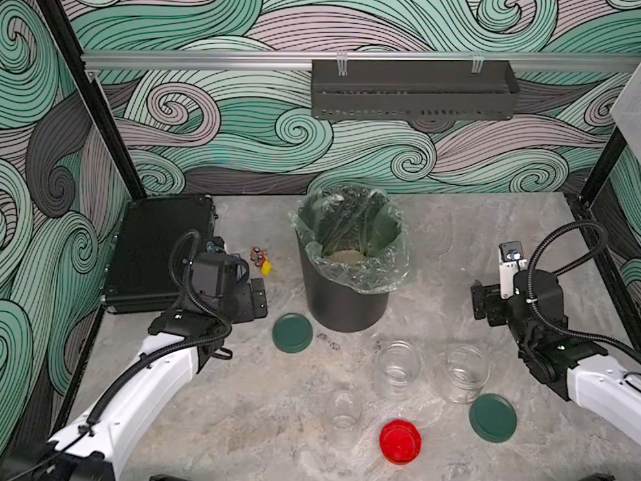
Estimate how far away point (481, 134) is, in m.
1.146
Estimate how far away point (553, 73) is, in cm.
101.5
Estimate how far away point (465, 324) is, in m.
0.998
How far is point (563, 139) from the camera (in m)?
1.147
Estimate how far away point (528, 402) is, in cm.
88.7
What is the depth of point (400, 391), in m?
0.866
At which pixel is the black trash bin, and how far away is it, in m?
(339, 306), 0.953 m
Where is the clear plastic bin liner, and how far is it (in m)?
(356, 237), 1.009 m
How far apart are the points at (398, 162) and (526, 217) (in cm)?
35.7
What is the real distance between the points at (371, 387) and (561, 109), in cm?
75.9
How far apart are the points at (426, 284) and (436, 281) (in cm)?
2.7
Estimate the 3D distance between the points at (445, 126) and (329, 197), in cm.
39.3
